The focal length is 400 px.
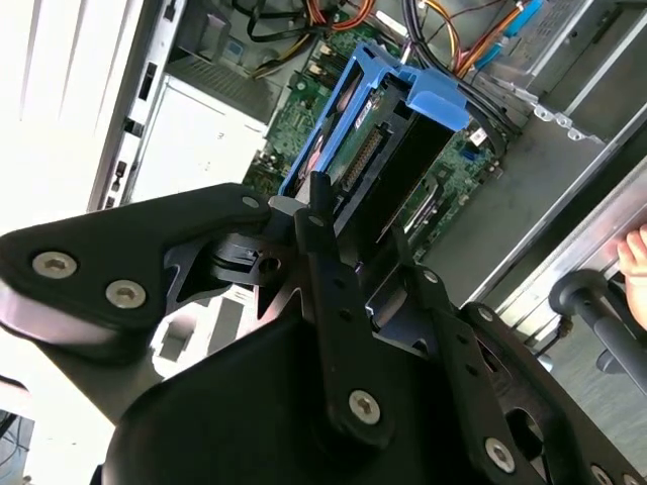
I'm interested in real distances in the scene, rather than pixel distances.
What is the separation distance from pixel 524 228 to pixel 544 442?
0.941ft

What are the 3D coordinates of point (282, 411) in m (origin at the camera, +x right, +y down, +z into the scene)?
(-0.007, 0.028, 0.066)

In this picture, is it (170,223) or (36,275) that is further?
(170,223)

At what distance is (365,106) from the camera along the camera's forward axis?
0.145 meters

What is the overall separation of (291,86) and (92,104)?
0.224 metres

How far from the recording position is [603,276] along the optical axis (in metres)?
0.566

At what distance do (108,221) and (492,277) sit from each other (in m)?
0.344

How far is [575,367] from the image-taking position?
191.7cm

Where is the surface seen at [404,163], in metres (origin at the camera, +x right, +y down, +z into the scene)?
(0.027, -0.026, 0.133)

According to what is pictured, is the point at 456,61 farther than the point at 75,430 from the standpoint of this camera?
Yes

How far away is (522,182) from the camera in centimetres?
40.7

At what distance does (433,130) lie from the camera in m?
0.128

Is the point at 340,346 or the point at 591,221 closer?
the point at 340,346

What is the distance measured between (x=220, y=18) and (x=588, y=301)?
1.876ft

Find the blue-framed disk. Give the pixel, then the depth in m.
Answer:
(389, 163), 0.133 m

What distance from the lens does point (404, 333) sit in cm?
11.2

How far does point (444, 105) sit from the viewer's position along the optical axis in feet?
0.396

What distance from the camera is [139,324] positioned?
65 millimetres
